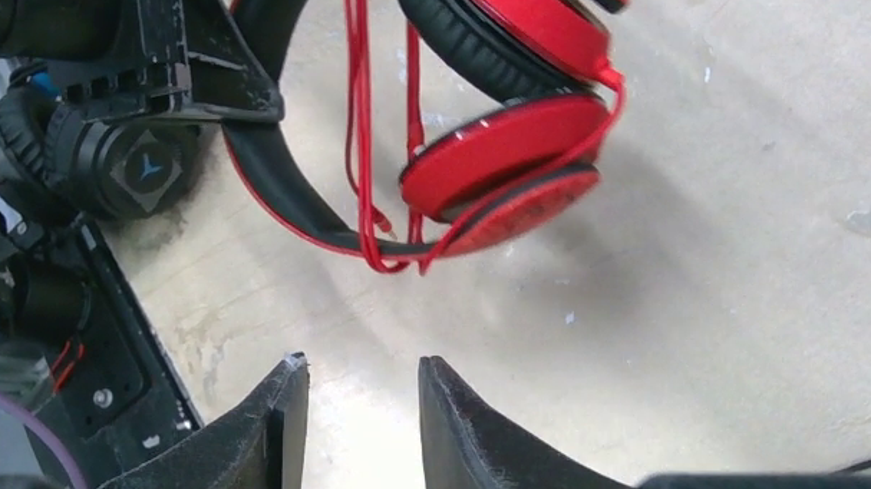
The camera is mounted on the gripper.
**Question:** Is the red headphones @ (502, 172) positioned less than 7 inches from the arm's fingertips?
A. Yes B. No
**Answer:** A

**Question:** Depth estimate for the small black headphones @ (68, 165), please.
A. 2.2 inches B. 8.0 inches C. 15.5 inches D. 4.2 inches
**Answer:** C

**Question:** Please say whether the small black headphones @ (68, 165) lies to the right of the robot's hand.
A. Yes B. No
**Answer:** B

